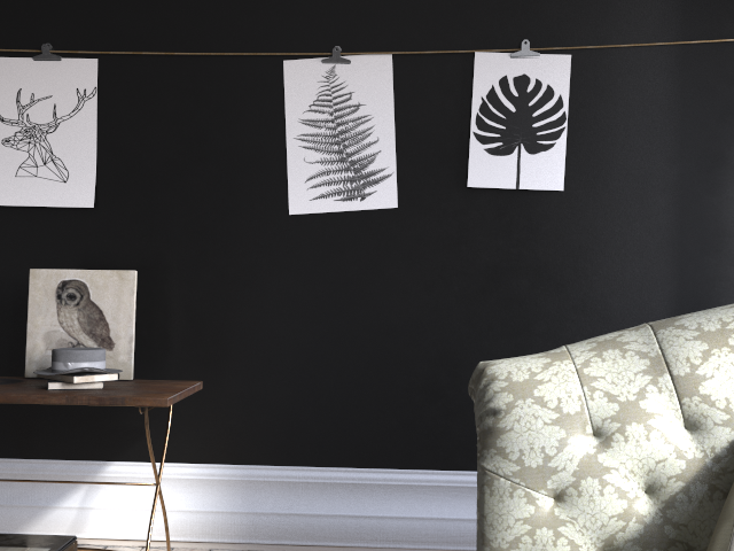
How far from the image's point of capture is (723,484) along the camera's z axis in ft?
7.81

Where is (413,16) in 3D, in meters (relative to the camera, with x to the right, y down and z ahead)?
(0.20, -1.10, 4.31)

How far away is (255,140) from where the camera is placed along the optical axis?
14.3 feet

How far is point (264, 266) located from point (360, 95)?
835 millimetres

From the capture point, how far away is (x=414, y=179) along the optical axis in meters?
4.32

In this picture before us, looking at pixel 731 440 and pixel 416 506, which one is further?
pixel 416 506

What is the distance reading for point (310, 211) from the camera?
14.2 ft

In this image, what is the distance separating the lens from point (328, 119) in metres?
4.33

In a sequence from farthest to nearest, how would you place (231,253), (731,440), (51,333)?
(231,253), (51,333), (731,440)

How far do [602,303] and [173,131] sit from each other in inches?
77.5

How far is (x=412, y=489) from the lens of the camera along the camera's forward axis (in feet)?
14.1

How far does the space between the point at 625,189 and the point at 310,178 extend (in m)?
1.33

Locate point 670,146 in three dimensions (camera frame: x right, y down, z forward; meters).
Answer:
(1.27, -0.54, 4.25)

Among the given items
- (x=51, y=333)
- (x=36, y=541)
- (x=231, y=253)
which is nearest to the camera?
(x=36, y=541)

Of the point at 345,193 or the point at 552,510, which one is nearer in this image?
the point at 552,510

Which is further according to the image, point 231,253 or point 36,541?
point 231,253

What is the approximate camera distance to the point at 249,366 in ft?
14.3

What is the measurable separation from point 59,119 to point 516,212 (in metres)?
2.01

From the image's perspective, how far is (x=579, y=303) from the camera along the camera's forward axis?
428cm

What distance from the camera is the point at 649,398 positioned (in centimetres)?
245

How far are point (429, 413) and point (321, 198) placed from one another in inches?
40.4

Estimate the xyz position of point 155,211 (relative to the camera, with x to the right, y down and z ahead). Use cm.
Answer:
(-91, -27, 438)

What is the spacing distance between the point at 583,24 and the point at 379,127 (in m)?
0.96
